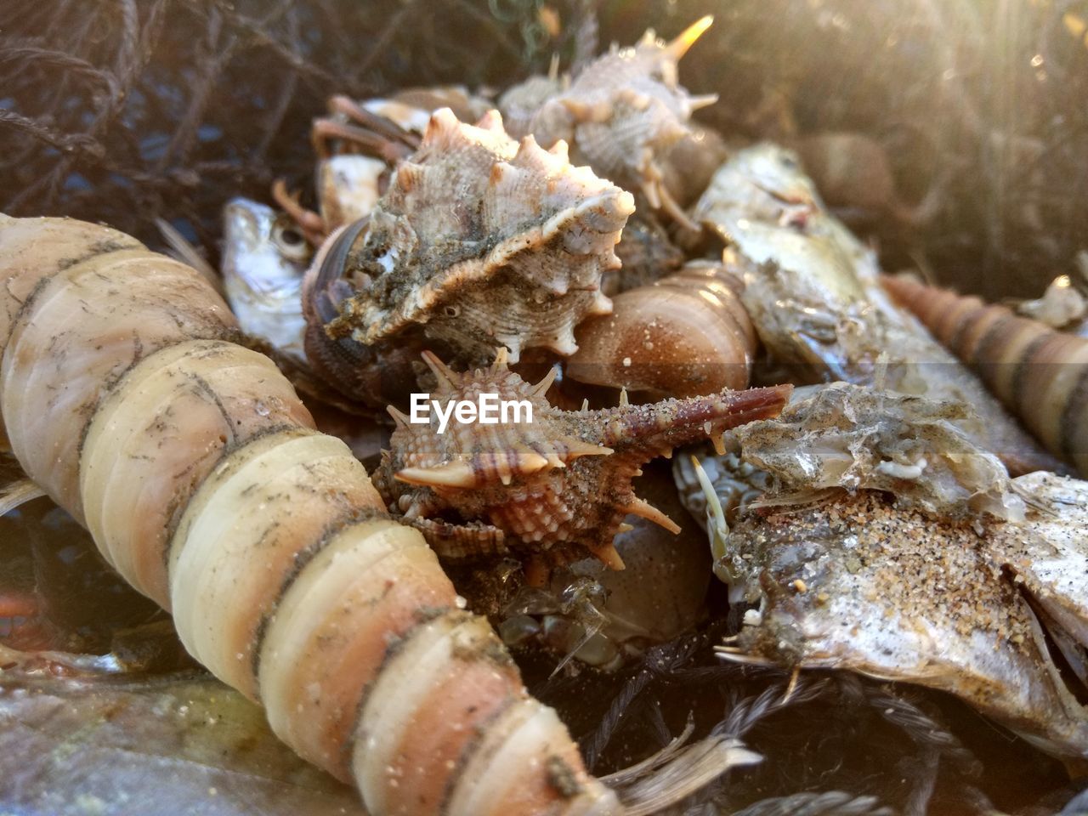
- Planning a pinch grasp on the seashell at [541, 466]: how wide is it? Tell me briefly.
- Looks like 0.030 m.
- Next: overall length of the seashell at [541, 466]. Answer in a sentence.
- That's around 0.058 m.
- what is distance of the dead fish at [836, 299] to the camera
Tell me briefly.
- Close to 0.187 m.
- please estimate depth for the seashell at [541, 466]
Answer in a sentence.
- The seashell at [541, 466] sits about 0.129 m away.
